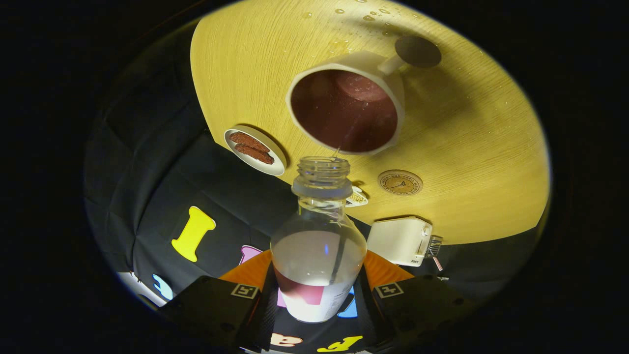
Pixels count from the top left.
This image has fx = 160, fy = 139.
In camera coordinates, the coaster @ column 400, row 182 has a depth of 30.8 cm.
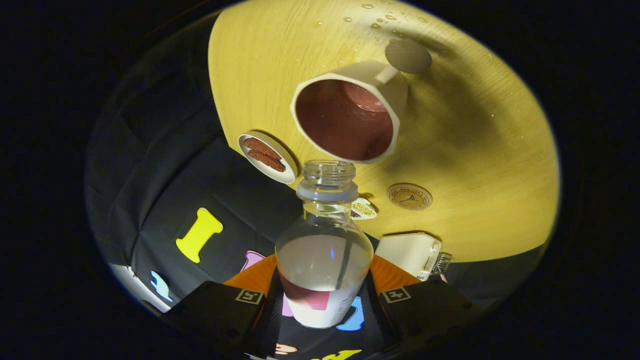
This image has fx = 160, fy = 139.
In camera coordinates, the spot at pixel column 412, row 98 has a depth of 14.8 cm.
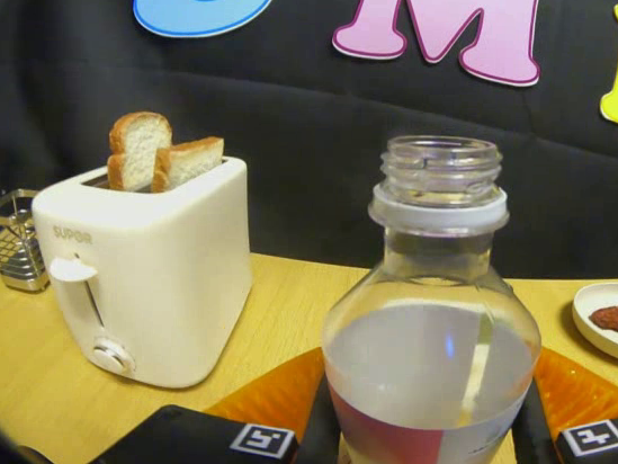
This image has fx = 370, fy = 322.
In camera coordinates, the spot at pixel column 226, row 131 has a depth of 53.9 cm.
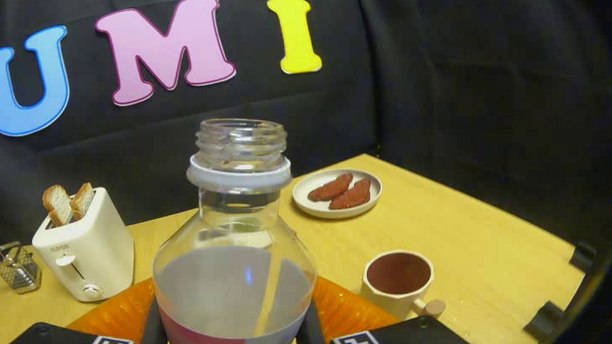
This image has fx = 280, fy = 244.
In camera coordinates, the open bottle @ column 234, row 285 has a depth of 7.9 cm.
